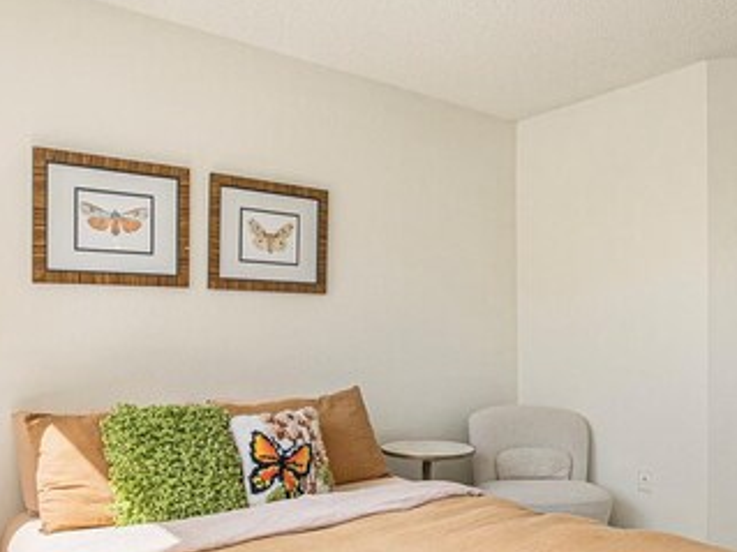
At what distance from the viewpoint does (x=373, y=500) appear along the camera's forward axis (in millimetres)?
2364

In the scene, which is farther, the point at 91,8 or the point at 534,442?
the point at 534,442

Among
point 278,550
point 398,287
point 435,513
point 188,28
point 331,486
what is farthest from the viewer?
point 398,287

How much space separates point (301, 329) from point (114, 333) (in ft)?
2.99

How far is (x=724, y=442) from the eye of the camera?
337 cm

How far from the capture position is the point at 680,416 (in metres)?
3.52

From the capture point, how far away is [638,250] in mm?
3793

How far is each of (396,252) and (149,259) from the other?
4.55ft

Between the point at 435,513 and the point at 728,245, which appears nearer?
the point at 435,513

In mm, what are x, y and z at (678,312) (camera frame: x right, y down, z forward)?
(1645, 207, 3584)

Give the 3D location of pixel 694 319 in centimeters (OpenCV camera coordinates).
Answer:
(170, 24, 351)

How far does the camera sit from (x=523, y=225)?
4.41 m

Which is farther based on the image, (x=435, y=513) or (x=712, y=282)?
(x=712, y=282)

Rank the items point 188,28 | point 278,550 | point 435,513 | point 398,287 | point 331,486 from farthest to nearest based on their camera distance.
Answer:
1. point 398,287
2. point 188,28
3. point 331,486
4. point 435,513
5. point 278,550

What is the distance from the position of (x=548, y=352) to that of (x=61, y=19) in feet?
10.0

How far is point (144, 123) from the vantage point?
304 cm

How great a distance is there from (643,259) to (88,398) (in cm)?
289

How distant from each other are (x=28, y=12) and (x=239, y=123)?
0.92 metres

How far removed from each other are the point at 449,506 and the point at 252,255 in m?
1.55

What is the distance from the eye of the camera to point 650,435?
3.63m

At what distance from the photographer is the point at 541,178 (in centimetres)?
433

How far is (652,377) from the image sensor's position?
3.66 metres

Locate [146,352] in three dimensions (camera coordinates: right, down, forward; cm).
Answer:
(-95, 34, 294)
